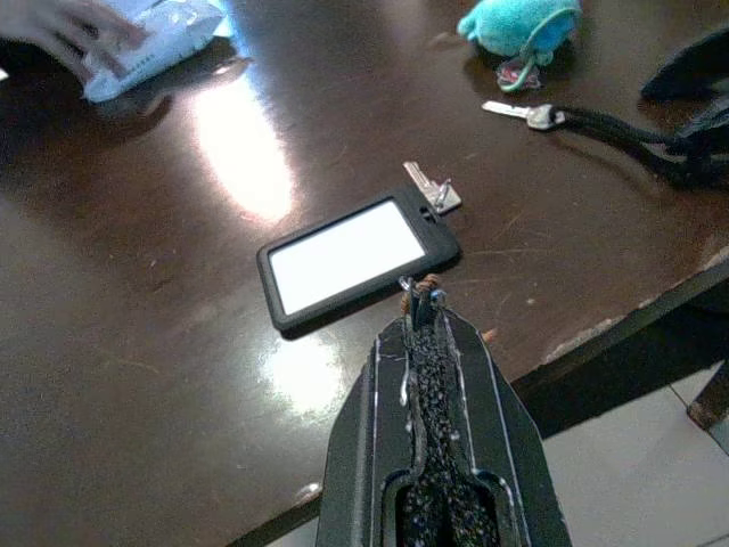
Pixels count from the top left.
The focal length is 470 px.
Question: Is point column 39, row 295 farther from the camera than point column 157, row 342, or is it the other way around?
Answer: Point column 39, row 295.

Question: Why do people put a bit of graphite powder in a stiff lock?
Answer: It's a dry lubricant, so it helps the pins move freely without getting sticky like oil can.

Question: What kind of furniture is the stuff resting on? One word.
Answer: Table

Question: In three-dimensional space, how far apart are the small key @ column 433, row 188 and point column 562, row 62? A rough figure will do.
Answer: 14 centimeters.

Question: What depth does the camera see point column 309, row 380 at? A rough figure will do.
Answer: 21 centimeters.

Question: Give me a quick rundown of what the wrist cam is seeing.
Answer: A dark gripper reaches in from the bottom over a dark brown tabletop, with a black-framed card holder and a key just ahead of its tip. Farther back there's another key on a black cord and a fuzzy teal item. A blurred hand is by a white packet at the top left, and pale floor tiles show past the table edge.

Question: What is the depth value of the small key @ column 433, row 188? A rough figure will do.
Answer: 27 centimeters.

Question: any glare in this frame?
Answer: Yes, there are bright white reflections on the shiny surface, mostly left of center.

